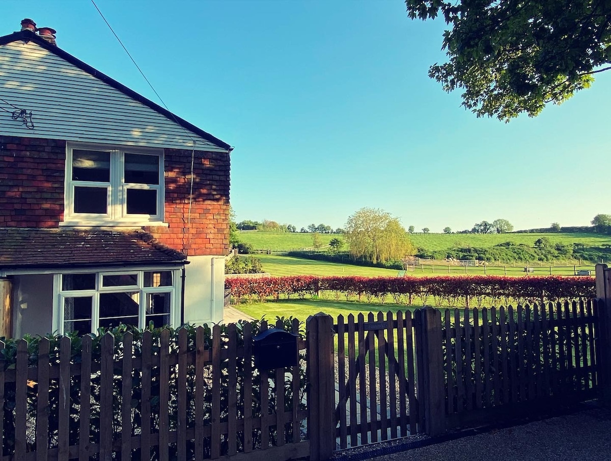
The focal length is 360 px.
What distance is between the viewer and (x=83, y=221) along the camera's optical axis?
8.84 metres

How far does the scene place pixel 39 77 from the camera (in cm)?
892

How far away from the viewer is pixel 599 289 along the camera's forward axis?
213 inches

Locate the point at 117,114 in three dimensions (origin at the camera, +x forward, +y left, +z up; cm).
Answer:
(938, 494, 303)

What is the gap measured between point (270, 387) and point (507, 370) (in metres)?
3.24

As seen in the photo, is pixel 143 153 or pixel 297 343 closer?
pixel 297 343

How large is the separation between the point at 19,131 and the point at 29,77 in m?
1.54

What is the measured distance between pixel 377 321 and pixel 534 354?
98.4 inches

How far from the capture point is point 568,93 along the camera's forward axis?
327 inches

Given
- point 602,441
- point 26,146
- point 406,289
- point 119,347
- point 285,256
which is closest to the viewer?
point 119,347

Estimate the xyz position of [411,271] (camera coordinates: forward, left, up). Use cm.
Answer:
(4134, -1223, -475)

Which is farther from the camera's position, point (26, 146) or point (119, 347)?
point (26, 146)

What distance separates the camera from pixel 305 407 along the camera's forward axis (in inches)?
155

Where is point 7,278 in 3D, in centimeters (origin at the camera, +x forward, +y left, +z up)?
(738, 615, -98)

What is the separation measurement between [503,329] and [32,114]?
10756 millimetres

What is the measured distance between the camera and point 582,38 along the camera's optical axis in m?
5.34

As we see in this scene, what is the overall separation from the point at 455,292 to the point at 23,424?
19412 millimetres

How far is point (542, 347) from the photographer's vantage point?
510 cm

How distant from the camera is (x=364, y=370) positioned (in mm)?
4086

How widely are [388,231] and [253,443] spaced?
51.2 meters

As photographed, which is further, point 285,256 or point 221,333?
point 285,256

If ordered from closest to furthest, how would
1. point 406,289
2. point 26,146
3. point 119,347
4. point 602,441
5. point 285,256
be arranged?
point 119,347, point 602,441, point 26,146, point 406,289, point 285,256

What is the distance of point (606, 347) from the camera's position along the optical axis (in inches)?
209
